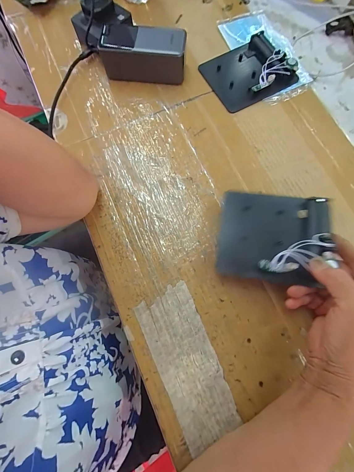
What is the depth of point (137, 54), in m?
0.315
